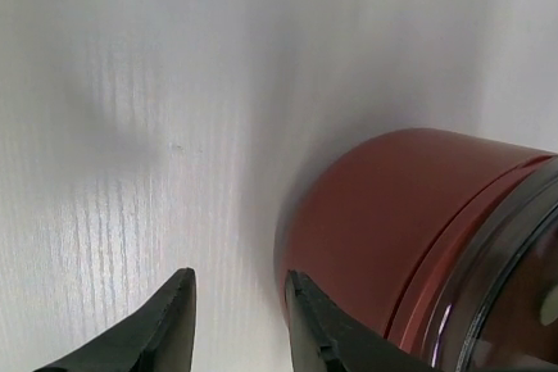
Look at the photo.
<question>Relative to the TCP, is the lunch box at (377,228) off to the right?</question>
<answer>yes</answer>
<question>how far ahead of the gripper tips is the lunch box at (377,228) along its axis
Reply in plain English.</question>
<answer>The forward distance from the fingertips along the gripper's pointing direction to the lunch box at (377,228) is 4.1cm.</answer>
